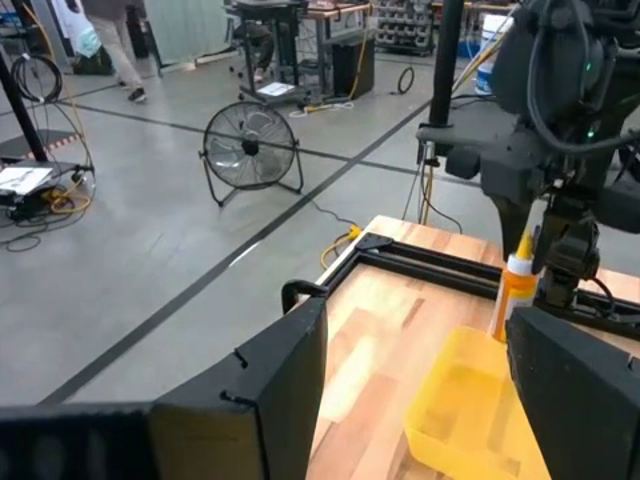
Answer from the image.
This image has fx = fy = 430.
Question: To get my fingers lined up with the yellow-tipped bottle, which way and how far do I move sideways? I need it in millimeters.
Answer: Right by 120 mm.

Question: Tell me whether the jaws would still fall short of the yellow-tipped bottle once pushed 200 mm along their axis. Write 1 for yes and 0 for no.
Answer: 1

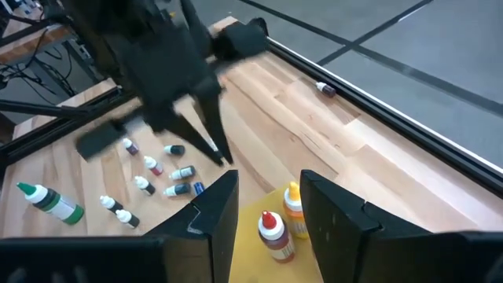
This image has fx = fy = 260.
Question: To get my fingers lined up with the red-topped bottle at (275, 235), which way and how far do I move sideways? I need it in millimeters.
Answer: Right by 16 mm.

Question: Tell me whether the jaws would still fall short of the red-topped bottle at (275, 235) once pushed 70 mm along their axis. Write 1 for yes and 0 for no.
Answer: 1

